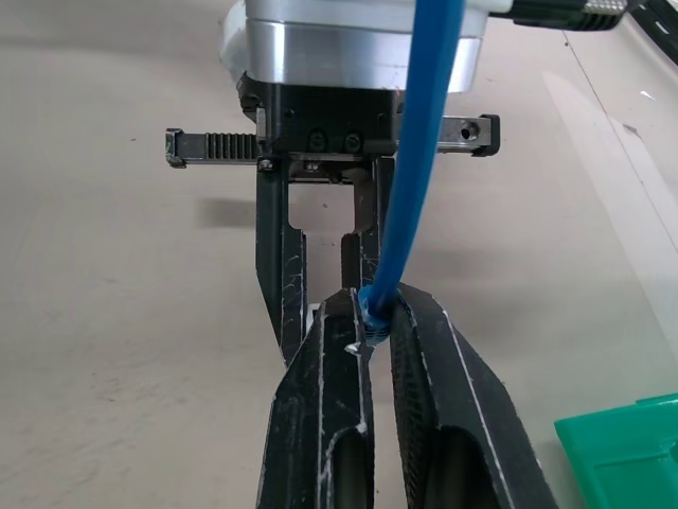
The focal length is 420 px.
Query: ok so point <288, 167> and point <583, 97>, which one is further away from the camera in this shot
1: point <288, 167> 2: point <583, 97>
Result: 2
Query: how far away is point <345, 24> from the camera in this shot
1: 8.3 centimeters 2: 15.7 centimeters
Result: 1
Query: I want to know how far point <218, 435> is from the camera.
1: 25.2 centimeters 2: 13.4 centimeters 3: 47.6 centimeters
Result: 2
Query: camera distance: point <17, 266> less than point <617, 50>?
1: Yes 2: No
Result: 1
Query: How far from the camera would you say point <161, 352> is?
1: 14.1 centimeters 2: 9.9 centimeters
Result: 1
